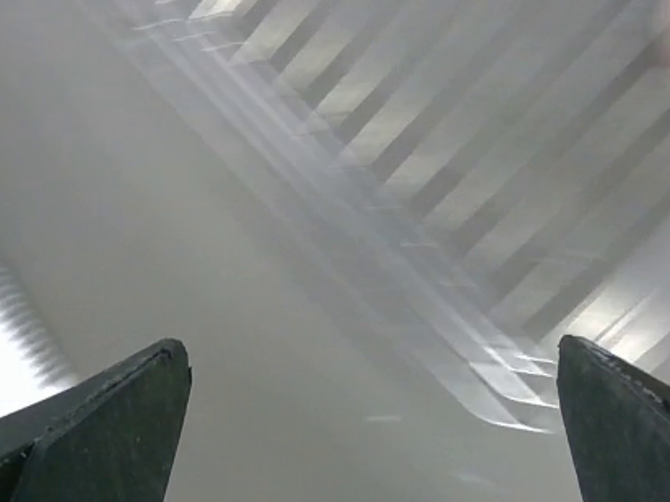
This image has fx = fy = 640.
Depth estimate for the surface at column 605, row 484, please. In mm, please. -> ~113 mm
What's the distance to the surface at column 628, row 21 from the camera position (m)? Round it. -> ~0.33 m
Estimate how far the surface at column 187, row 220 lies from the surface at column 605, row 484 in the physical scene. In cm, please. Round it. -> ~34 cm
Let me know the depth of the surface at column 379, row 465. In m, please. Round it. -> ~0.37 m
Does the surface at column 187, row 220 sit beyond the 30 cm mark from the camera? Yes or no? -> Yes
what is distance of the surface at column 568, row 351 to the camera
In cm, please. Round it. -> ~14 cm
